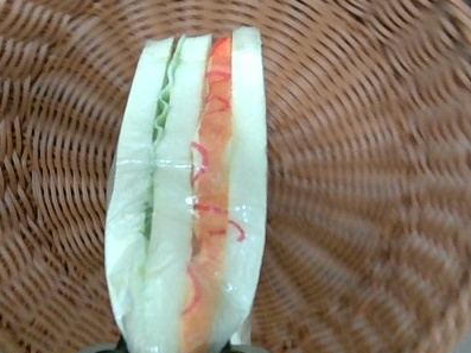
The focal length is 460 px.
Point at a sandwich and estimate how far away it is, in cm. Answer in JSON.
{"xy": [188, 243], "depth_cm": 13.8}
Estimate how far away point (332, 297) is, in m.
0.272
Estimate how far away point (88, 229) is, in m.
0.271
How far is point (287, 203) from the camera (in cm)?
25.8
